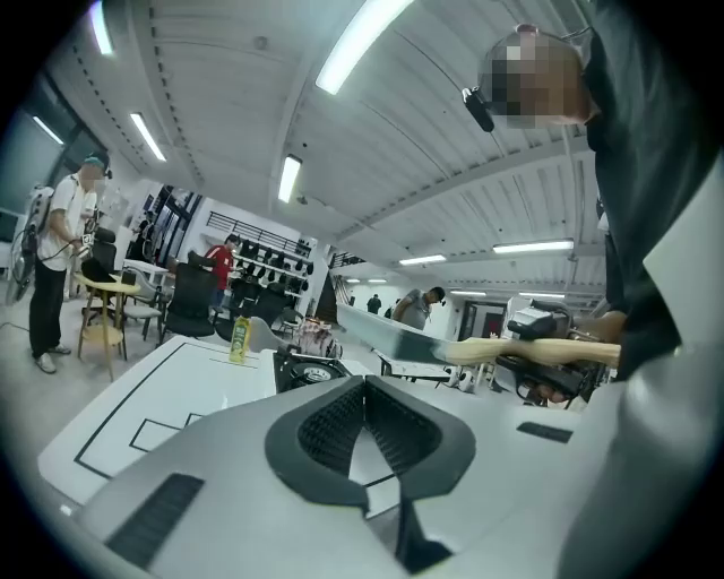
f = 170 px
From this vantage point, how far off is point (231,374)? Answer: 1.2ft
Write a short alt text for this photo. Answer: Fisheye view past a dark gripper over a white table, with several people in a bright workspace.
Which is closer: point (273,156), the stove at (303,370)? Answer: the stove at (303,370)
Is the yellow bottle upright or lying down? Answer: The yellow bottle is standing upright.
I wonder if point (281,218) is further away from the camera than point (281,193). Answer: yep
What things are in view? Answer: Gripper, white table, yellow bottle, chairs, people, ceiling lights
